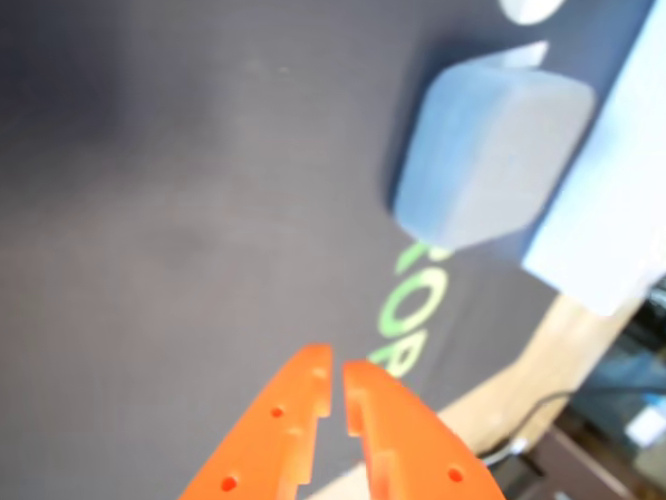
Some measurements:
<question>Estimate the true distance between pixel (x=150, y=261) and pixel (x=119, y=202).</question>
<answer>3.0 cm.</answer>
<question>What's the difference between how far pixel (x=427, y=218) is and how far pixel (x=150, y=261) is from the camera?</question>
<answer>4.5 cm.</answer>
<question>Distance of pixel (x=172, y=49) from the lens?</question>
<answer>9.7 cm.</answer>
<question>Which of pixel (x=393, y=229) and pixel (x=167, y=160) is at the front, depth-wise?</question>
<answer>Pixel (x=167, y=160).</answer>
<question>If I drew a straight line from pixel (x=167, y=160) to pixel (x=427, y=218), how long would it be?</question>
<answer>14.2 cm.</answer>
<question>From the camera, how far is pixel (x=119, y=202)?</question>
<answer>11.0 cm.</answer>
